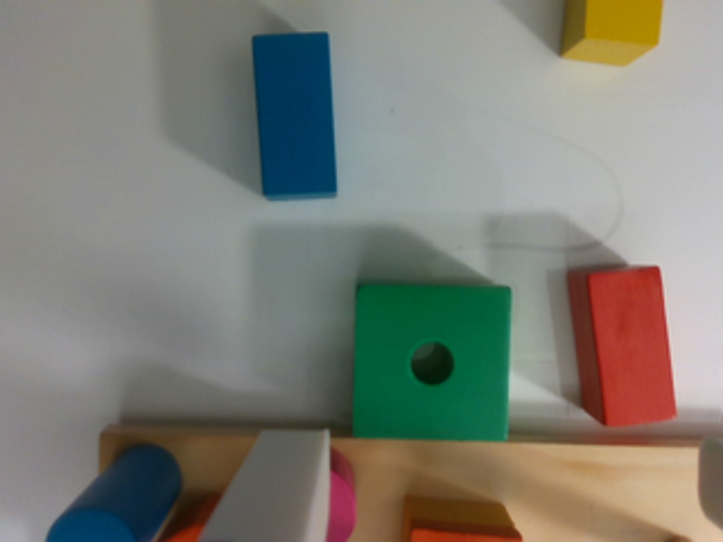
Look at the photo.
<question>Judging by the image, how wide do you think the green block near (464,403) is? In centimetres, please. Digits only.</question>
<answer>5.8</answer>
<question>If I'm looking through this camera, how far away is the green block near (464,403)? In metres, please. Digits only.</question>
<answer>0.266</answer>
